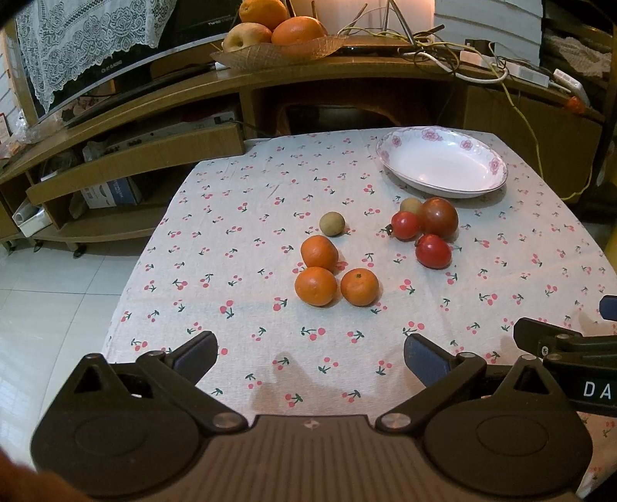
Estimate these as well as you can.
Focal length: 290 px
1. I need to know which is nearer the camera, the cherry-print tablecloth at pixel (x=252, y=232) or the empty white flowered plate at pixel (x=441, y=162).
The cherry-print tablecloth
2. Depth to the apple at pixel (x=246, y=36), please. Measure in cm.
32.7 cm
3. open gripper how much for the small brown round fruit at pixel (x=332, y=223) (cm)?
2.6 cm
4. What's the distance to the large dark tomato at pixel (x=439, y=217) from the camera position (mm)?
250 mm
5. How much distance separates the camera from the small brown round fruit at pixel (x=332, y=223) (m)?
0.281 m
